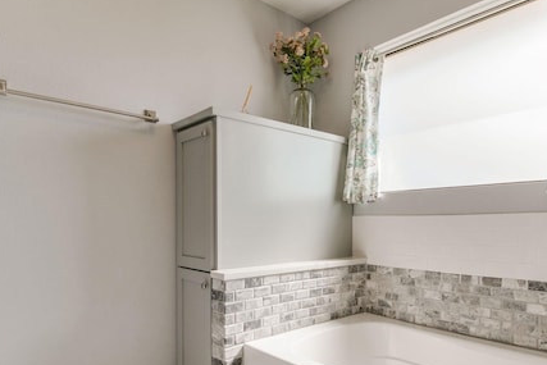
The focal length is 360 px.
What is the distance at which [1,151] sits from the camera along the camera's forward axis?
5.76 ft

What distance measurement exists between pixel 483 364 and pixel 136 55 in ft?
7.83

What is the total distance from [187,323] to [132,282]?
1.22 feet

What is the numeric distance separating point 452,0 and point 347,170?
111 centimetres

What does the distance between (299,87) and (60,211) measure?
1.71 metres

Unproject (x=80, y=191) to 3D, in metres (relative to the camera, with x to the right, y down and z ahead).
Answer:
(-0.95, 0.05, 1.92)

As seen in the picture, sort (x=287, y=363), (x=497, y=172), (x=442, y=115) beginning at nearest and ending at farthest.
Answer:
(x=287, y=363) → (x=497, y=172) → (x=442, y=115)

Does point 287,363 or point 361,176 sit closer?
point 287,363

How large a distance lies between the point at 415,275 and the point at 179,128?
1.61 meters

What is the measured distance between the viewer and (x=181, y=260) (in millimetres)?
2113

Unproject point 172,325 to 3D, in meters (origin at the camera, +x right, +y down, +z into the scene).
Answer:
(-0.58, 0.84, 2.13)

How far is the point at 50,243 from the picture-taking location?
1.82 metres

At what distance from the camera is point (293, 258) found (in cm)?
212

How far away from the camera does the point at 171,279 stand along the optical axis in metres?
2.15

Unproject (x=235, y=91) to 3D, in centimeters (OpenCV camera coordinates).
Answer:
(-24, -59, 251)

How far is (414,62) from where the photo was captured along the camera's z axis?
2.26m

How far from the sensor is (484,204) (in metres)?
1.75

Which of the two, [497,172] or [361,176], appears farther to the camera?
[361,176]

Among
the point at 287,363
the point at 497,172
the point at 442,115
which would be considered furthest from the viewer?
the point at 442,115

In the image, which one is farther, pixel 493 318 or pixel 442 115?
pixel 442 115

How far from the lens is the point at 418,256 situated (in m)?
2.01

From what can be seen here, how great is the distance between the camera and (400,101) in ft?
7.59

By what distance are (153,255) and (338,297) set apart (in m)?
1.12
